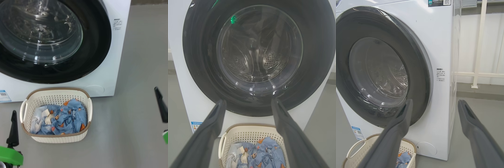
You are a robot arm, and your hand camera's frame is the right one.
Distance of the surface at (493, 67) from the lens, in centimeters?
113.3 cm.
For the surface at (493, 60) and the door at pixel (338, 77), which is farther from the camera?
The surface at (493, 60).
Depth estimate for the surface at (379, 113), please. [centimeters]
53.4 cm.
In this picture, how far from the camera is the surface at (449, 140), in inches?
20.9 in.
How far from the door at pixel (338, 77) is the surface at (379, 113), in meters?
0.241 m.
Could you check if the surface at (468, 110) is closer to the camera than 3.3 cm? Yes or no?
No.
